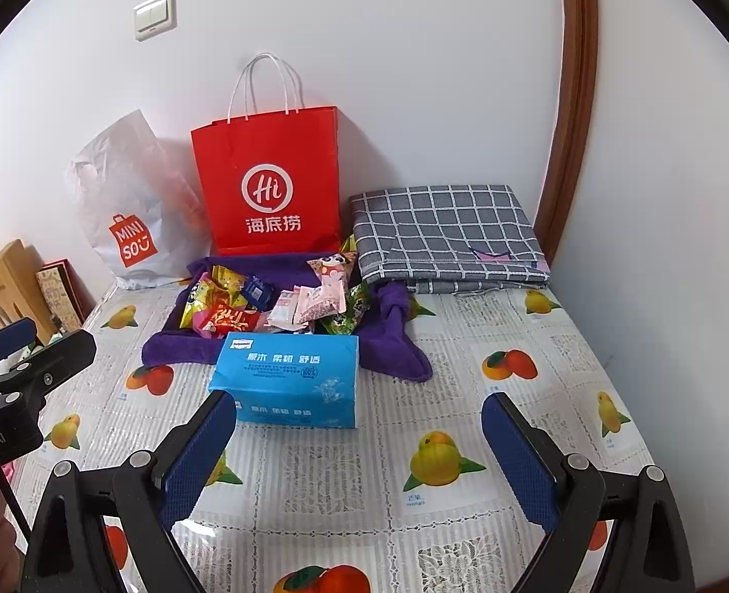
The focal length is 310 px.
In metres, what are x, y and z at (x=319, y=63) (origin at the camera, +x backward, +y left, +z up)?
(-0.427, 0.074, 0.398)

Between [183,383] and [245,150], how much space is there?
34.6cm

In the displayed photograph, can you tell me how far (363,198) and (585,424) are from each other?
529 mm

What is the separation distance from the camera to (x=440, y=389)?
353mm

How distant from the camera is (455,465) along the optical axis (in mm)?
276

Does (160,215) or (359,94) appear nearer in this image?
(160,215)

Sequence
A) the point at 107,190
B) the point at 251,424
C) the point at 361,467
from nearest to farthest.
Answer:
the point at 361,467
the point at 251,424
the point at 107,190

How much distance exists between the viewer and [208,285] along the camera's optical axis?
405 mm

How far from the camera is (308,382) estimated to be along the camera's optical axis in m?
0.29

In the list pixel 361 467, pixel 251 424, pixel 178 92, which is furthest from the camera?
pixel 178 92

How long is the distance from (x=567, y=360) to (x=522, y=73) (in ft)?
1.73

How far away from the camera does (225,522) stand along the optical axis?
218 mm

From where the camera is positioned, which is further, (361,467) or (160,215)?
(160,215)

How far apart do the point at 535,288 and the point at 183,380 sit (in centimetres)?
58.0

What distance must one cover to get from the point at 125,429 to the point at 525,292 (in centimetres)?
64.3

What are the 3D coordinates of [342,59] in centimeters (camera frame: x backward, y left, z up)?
(-42.5, 3.5, 40.5)

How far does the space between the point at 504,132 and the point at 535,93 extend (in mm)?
116

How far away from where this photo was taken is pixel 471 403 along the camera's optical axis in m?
0.34

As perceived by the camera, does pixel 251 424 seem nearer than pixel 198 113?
Yes

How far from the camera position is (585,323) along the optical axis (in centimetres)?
55.7

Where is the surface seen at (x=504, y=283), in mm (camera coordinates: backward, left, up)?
(-495, -235, 23)

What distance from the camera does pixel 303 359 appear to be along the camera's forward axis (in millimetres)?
313

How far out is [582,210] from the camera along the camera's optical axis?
1.731 ft
